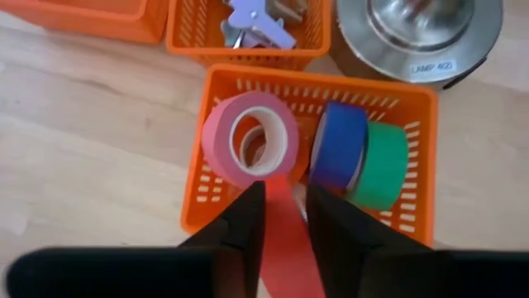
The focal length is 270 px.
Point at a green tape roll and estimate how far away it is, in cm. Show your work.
Position in the image: (375, 191)
Opposite edges: (368, 207), (394, 126)
Size in pixels = √((394 - 368)² + (207 - 126)²) = 85 px
True size ≈ 5.4 cm
Depth = focal length · true size / size in pixels = 270 · 5.4 / 85 = 17.2 cm
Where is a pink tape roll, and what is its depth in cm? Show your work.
Position in the image: (258, 104)
Opposite edges: (204, 154), (296, 123)
Size in pixels = √((296 - 204)² + (154 - 123)²) = 97 px
True size ≈ 6.2 cm
Depth = focal length · true size / size in pixels = 270 · 6.2 / 97 = 17.3 cm
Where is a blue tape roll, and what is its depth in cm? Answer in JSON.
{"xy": [336, 154], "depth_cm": 17.0}
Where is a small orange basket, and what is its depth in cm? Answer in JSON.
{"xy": [399, 103], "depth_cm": 18.6}
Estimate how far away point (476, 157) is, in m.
0.221
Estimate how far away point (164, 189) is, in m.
0.228
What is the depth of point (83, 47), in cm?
25.2
